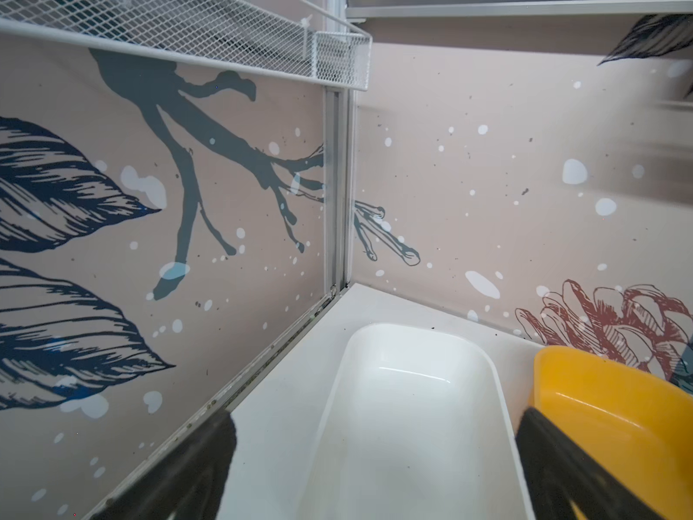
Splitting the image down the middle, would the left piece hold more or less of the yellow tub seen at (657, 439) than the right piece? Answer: less
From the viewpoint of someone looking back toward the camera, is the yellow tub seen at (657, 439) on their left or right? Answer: left
